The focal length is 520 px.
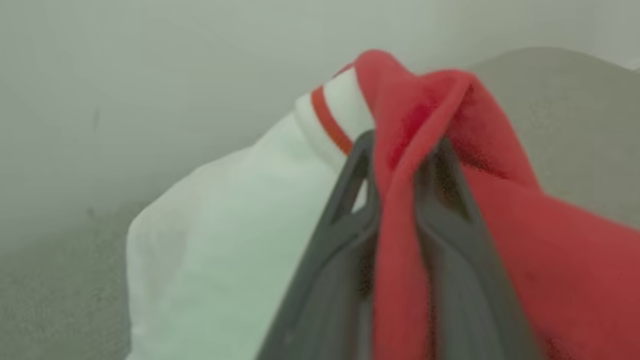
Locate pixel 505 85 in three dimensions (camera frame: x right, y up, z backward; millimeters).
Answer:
(190, 96, -492)

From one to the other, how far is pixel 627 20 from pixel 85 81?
3.317 feet

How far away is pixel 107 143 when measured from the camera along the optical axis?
1.605ft

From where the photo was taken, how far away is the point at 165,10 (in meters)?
0.460

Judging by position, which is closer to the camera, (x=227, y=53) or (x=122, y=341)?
(x=122, y=341)

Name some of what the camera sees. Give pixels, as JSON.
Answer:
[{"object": "red garment", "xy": [614, 341]}]

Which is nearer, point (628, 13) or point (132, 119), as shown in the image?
point (132, 119)

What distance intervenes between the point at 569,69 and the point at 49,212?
1.762 ft

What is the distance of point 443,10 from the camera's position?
0.651m

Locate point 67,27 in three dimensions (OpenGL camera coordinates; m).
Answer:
(-0.199, 0.123, -0.424)

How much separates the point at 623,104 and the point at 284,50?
1.150 feet

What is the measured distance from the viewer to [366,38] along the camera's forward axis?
1.967ft

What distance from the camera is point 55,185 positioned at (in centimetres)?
48.1

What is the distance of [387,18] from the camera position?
0.605m

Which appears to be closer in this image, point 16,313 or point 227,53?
point 16,313

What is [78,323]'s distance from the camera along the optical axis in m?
0.273

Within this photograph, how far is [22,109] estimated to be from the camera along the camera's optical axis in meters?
0.437

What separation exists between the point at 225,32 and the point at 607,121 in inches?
14.51
